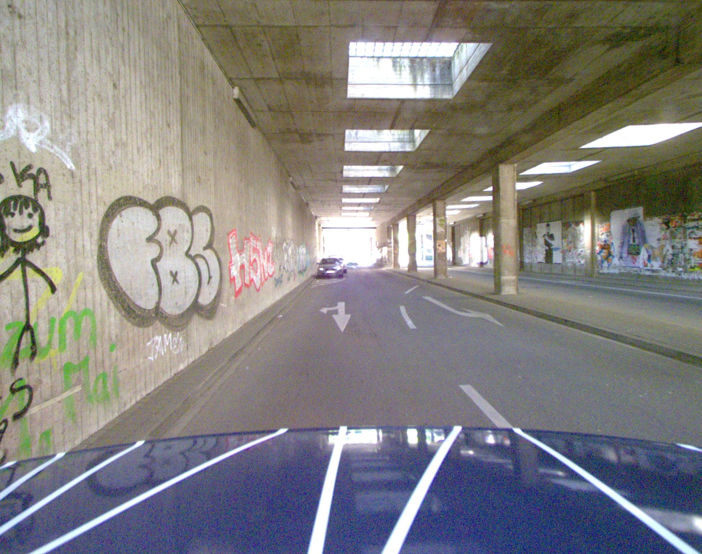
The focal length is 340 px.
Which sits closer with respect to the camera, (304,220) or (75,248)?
(75,248)

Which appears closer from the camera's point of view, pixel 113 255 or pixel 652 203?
pixel 113 255

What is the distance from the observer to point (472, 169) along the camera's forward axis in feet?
40.9

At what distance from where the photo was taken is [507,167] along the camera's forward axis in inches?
403

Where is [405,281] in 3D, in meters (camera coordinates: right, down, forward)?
(3.06, 0.19, 19.43)

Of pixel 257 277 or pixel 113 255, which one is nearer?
pixel 113 255

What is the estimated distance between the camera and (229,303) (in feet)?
20.8

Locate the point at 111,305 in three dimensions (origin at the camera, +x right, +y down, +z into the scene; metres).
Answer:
(-2.23, 0.26, 3.10)

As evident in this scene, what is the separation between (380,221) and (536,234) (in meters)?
15.3

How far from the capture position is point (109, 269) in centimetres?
308

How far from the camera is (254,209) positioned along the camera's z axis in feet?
27.1

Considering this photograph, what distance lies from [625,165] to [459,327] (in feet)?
38.9

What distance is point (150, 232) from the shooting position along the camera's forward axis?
12.1 feet

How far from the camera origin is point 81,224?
2.73m

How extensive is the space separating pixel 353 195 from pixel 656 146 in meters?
12.3

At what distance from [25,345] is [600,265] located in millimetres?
21640

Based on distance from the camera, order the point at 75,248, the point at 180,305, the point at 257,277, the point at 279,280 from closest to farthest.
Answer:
the point at 75,248, the point at 180,305, the point at 257,277, the point at 279,280

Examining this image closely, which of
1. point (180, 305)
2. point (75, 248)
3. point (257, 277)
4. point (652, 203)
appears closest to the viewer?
point (75, 248)

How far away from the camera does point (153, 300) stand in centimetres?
376

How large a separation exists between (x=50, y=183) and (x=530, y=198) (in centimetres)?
2418

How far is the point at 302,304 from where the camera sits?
462 inches

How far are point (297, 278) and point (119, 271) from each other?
12787 mm

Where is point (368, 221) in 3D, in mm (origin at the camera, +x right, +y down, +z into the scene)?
(1723, -5746, 34230)
